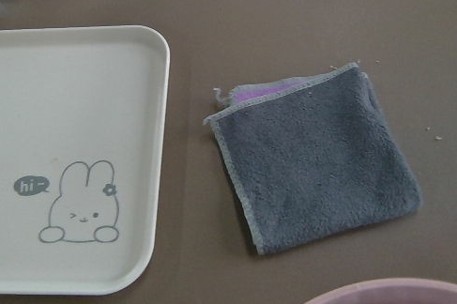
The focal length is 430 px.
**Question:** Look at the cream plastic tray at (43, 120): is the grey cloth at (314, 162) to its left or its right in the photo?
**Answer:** Right.

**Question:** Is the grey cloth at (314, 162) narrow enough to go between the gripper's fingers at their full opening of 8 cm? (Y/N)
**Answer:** N.

